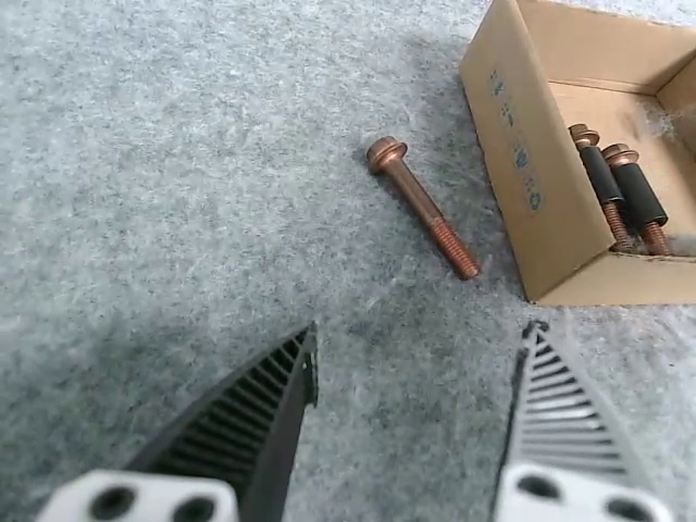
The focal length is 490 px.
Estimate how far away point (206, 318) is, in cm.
18.4
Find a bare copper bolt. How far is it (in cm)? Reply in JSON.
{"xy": [423, 208], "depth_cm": 22.9}
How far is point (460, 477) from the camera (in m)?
0.175
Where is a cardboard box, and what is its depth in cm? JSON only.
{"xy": [521, 163], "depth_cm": 23.4}
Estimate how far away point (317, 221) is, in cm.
22.1
